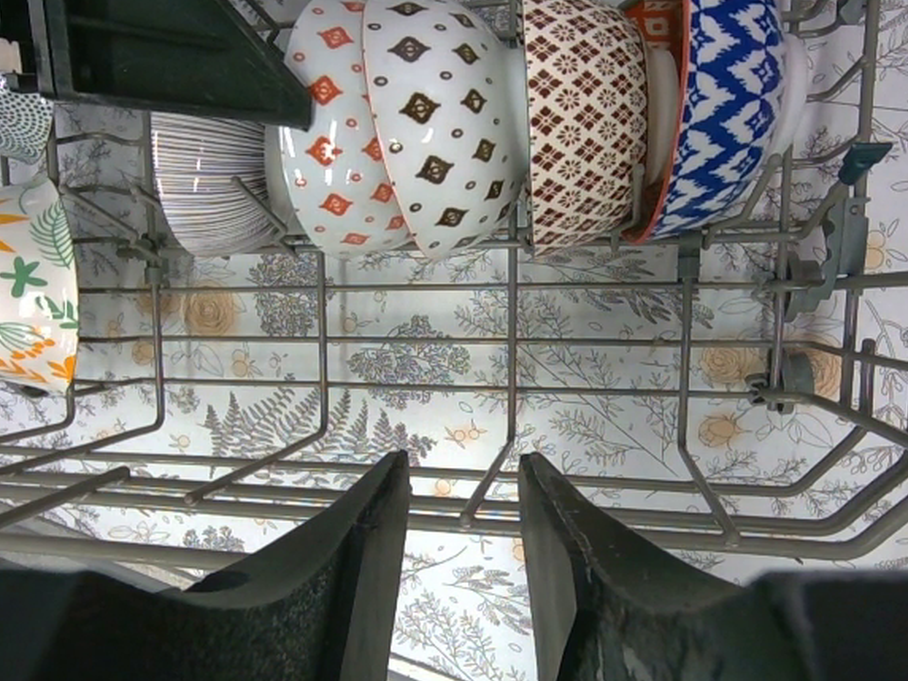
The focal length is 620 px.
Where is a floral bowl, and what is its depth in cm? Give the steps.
Pixel: (13, 275)
Endpoints: (15, 184), (15, 383)
Apparent size = 383 - 184 = 199 px
Actual size ~ 10.3 cm
Distance = focal length * actual size / apparent size = 620 * 10.3 / 199 = 32.1 cm
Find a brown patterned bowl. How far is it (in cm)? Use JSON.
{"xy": [584, 56], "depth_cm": 22.1}
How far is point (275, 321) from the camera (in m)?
0.40
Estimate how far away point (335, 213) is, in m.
0.24
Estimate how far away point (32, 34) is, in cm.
18.3
